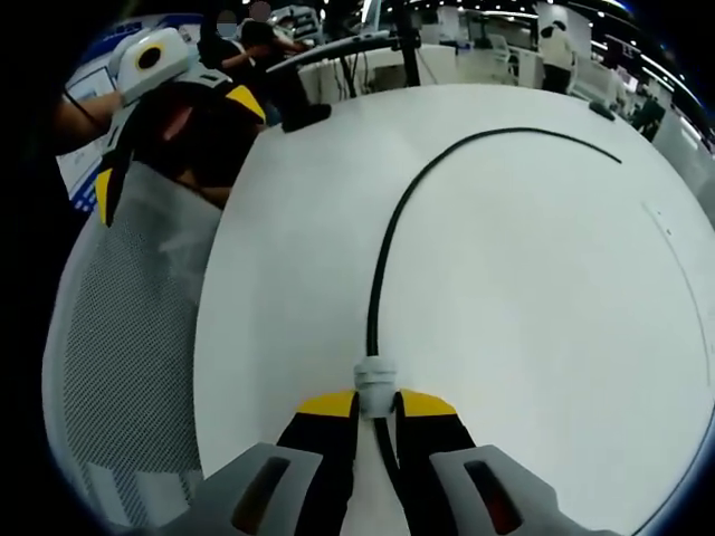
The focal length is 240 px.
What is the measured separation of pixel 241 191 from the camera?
0.288 metres

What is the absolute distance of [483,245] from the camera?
16.7cm

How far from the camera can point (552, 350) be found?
4.58 inches

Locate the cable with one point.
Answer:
[383,257]

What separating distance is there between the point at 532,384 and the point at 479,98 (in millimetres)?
492

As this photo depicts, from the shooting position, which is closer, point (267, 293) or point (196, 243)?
point (267, 293)

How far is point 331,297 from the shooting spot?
0.171 meters

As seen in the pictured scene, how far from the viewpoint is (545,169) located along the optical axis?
0.199 m

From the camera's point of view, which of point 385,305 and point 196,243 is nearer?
point 385,305

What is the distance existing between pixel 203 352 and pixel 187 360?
0.044 meters

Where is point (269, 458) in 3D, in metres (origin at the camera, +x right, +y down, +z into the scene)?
(-0.027, 0.050, 0.047)

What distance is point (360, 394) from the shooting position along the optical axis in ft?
0.354

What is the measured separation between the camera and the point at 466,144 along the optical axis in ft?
0.793

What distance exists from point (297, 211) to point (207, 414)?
0.699 feet

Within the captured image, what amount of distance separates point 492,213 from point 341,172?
0.553 ft

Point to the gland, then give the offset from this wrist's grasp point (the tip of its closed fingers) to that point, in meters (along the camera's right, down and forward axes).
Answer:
(374, 379), offset (-0.001, -0.012, -0.016)

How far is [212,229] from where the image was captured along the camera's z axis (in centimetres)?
26.2

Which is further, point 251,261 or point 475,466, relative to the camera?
point 251,261

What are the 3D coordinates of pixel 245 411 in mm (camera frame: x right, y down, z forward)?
(-90, 98, 136)
